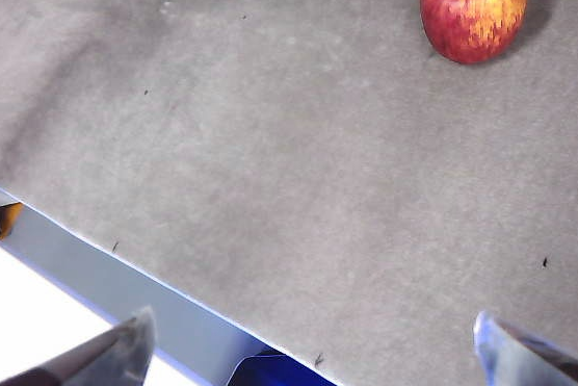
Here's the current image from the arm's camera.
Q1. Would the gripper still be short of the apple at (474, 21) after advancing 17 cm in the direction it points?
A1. Yes

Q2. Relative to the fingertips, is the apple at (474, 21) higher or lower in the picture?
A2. Higher

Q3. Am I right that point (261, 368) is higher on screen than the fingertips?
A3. No

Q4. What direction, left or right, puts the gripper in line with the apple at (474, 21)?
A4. Right

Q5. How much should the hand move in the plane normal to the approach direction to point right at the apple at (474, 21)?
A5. 10.2 cm right; 9.1 cm up

